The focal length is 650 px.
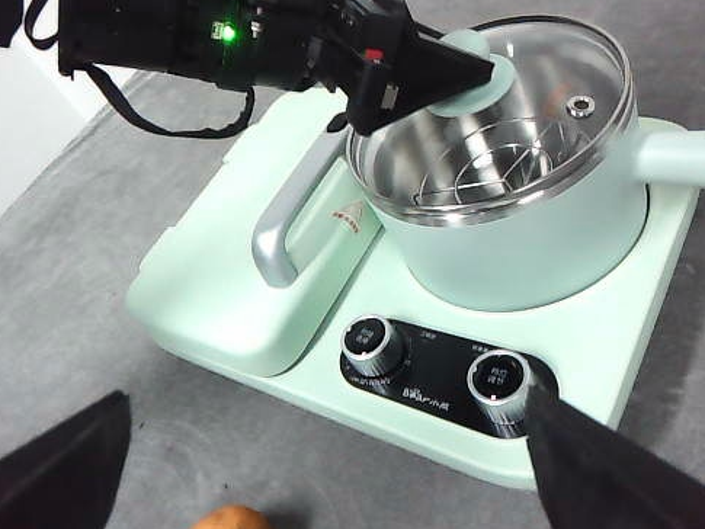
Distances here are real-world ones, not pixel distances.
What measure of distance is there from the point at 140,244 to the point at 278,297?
1.097 ft

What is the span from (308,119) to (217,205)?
10.4 centimetres

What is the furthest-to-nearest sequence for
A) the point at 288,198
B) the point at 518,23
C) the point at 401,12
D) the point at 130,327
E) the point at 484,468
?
the point at 130,327, the point at 288,198, the point at 518,23, the point at 484,468, the point at 401,12

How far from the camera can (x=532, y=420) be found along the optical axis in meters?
0.120

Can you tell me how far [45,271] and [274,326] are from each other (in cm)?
45.2

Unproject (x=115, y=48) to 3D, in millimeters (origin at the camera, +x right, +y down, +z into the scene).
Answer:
(-102, -94, 279)

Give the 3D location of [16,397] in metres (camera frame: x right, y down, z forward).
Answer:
(-0.320, 0.127, 0.618)

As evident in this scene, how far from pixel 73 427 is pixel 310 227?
1.102 feet

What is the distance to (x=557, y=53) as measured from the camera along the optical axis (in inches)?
14.50

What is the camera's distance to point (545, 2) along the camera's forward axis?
2.200 ft

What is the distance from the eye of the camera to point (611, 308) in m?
0.361

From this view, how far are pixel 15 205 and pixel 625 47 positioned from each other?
77.7 cm

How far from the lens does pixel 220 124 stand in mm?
798

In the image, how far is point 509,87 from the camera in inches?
13.79

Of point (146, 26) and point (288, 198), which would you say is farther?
point (288, 198)

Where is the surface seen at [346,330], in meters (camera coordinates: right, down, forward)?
(-0.004, 0.040, 0.399)

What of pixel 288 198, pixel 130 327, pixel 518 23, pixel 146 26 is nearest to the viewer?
pixel 146 26

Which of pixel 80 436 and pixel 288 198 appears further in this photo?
pixel 288 198

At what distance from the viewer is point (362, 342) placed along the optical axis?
38.9 centimetres

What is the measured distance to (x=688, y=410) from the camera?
36.7 centimetres

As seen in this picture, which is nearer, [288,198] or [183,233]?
[288,198]

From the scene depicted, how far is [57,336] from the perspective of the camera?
0.654 m

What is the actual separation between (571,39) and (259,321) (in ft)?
0.812
